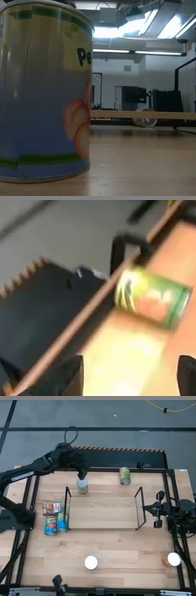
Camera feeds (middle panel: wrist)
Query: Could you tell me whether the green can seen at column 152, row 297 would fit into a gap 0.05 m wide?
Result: No.
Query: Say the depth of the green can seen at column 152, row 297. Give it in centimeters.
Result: 38.7
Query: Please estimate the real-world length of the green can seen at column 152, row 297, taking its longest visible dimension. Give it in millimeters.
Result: 101
